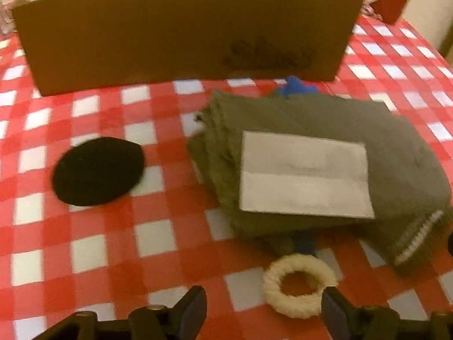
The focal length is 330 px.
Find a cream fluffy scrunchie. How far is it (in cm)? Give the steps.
Location: (304, 305)
Endpoints: (280, 313), (313, 256)
Apparent span = √((313 − 280)² + (313 − 256)²) = 66 px
Real span ≈ 4.3 cm
Distance = focal length × real span / apparent span = 330 × 4.3 / 66 = 21.5 cm
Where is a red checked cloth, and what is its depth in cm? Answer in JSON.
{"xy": [16, 260], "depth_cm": 20.1}
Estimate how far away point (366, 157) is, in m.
0.23
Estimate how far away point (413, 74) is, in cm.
39.4
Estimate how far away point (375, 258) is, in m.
0.24
